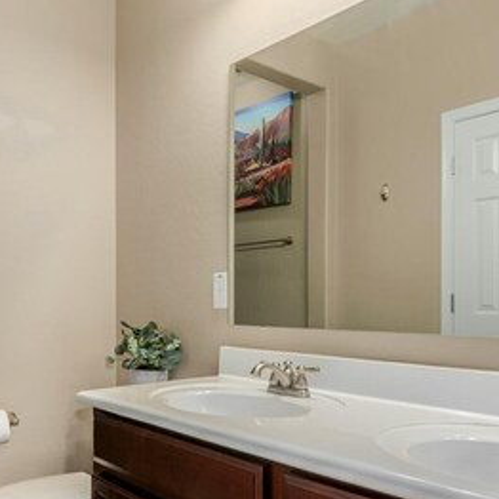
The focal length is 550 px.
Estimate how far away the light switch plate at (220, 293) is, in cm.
210.2
